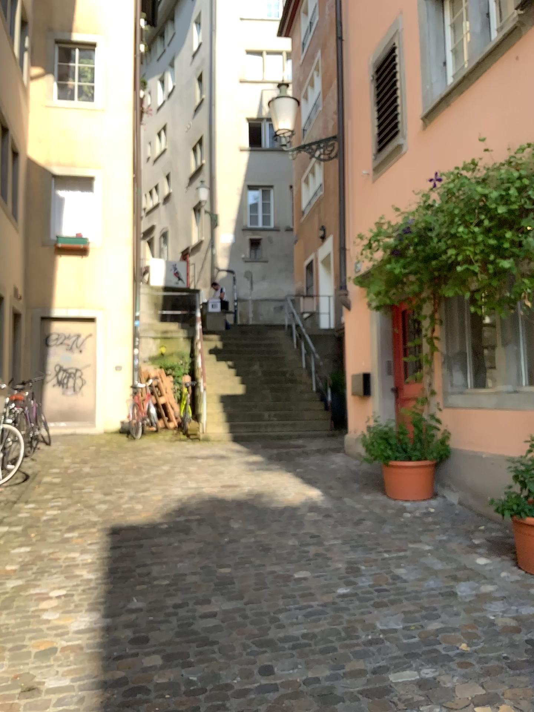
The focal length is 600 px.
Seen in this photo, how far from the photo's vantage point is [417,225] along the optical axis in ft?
15.9

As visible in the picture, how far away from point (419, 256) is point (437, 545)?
7.34 ft

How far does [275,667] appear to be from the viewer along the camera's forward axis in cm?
262

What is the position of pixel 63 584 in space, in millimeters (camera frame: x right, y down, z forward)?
(-1210, 1364, 3574)

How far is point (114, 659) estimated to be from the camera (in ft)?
8.90

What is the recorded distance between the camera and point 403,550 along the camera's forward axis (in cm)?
402

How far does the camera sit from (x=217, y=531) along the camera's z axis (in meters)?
4.59

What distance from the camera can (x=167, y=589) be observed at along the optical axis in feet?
11.4

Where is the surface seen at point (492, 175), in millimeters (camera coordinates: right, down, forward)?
(1554, -1239, 4180)

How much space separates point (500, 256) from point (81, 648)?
3456mm

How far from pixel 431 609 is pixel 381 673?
0.70m

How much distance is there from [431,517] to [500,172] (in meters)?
2.62

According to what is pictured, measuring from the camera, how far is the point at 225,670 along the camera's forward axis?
2.60 meters

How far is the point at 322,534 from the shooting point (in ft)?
14.6

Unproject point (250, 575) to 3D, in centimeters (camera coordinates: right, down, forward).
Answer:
(-11, 135, 367)

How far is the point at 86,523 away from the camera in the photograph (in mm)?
4840
